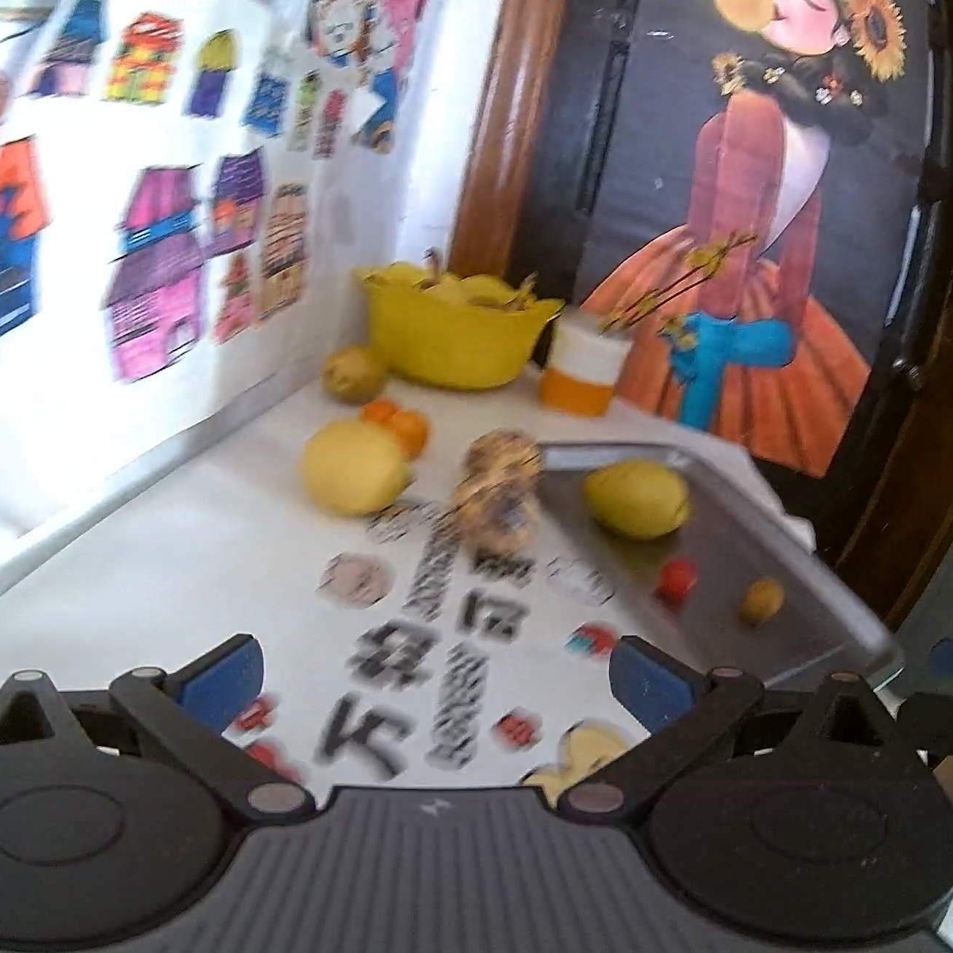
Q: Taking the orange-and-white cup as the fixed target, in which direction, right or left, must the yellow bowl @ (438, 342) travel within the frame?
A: right
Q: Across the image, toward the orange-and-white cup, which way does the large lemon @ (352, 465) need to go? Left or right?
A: right
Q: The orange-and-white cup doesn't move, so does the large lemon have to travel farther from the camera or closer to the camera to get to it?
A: farther
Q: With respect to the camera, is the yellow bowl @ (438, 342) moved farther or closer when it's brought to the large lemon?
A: closer
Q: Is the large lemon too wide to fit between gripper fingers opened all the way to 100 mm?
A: nope
